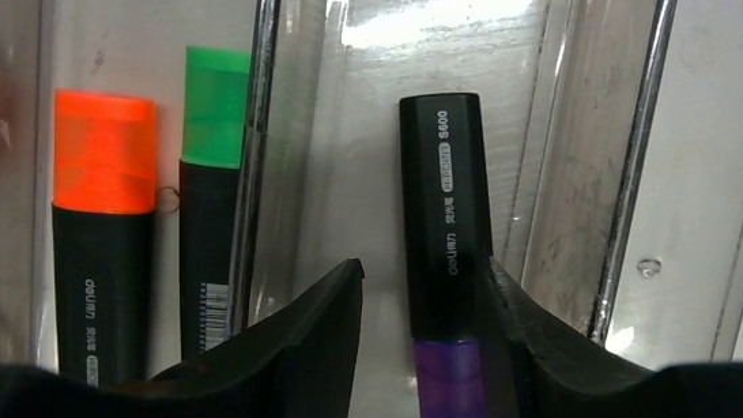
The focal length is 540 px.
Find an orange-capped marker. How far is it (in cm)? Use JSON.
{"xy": [105, 131], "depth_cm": 14.4}
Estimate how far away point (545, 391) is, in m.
0.06
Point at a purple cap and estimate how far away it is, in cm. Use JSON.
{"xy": [448, 365], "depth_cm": 16.3}
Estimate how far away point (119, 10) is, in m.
0.16
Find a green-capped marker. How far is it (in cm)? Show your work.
Pixel: (218, 72)
Endpoints: (181, 202), (234, 205)
Size in the image = √((234 - 181)² + (205 - 202)²) = 53 px
True size ≈ 1.5 cm
Distance from the camera = focal length × true size / size in the image = 540 × 1.5 / 53 = 15.3 cm
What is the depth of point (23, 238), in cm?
16.1
